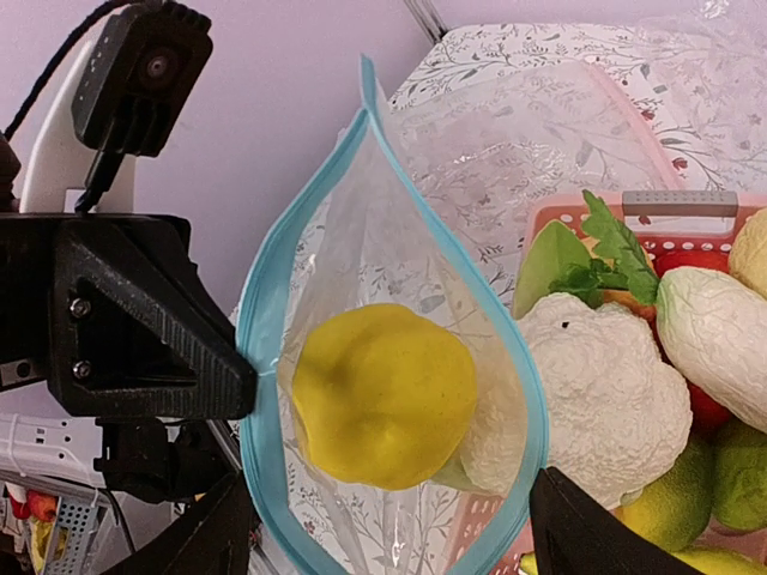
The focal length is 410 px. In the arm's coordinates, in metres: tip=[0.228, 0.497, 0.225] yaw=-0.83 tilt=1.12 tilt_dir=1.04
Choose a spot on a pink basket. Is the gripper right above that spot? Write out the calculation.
Pink basket: at (725, 209)
Going straight down, the gripper lands at: (494, 500)
Offset right in the image ≈ 0.165 m
Offset up in the image ≈ 0.131 m
Image right, in the arm's axes = (cos(yaw), sin(yaw)) = (cos(-0.83), sin(-0.83)) = (0.675, -0.738)
Image up, in the arm's axes = (-sin(yaw), cos(yaw)) = (0.738, 0.675)
Move = offset right * image right + offset up * image up = 0.165 * (0.675, -0.738) + 0.131 * (0.738, 0.675) = (0.208, -0.033) m
Goal = tip + move = (0.228, 0.497) + (0.208, -0.033) = (0.436, 0.464) m
Distance to move = sqrt(0.208^2 + (-0.033)^2) = 0.211 m
Lined up (within 0.02 m)? 0.211 >= 0.02, so no
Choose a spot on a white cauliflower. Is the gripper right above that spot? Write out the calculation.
White cauliflower: at (618, 404)
Going straight down, the gripper lands at: (494, 500)
Offset right in the image ≈ 0.058 m
Offset up in the image ≈ 0.027 m
Image right, in the arm's axes = (cos(yaw), sin(yaw)) = (cos(-0.83), sin(-0.83)) = (0.675, -0.738)
Image up, in the arm's axes = (-sin(yaw), cos(yaw)) = (0.738, 0.675)
Move = offset right * image right + offset up * image up = 0.058 * (0.675, -0.738) + 0.027 * (0.738, 0.675) = (0.059, -0.025) m
Goal = tip + move = (0.228, 0.497) + (0.059, -0.025) = (0.287, 0.472) m
Distance to move = sqrt(0.059^2 + (-0.025)^2) = 0.064 m
Lined up (within 0.02 m)? 0.064 >= 0.02, so no
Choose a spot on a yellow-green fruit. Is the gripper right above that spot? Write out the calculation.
Yellow-green fruit: at (385, 382)
Going straight down, the gripper lands at: (494, 500)
Offset right in the image ≈ -0.008 m
Offset up in the image ≈ 0.036 m
Image right, in the arm's axes = (cos(yaw), sin(yaw)) = (cos(-0.83), sin(-0.83)) = (0.675, -0.738)
Image up, in the arm's axes = (-sin(yaw), cos(yaw)) = (0.738, 0.675)
Move = offset right * image right + offset up * image up = -0.008 * (0.675, -0.738) + 0.036 * (0.738, 0.675) = (0.021, 0.030) m
Goal = tip + move = (0.228, 0.497) + (0.021, 0.030) = (0.249, 0.527) m
Distance to move = sqrt(0.021^2 + 0.030^2) = 0.037 m
Lined up (within 0.02 m)? 0.037 >= 0.02, so no
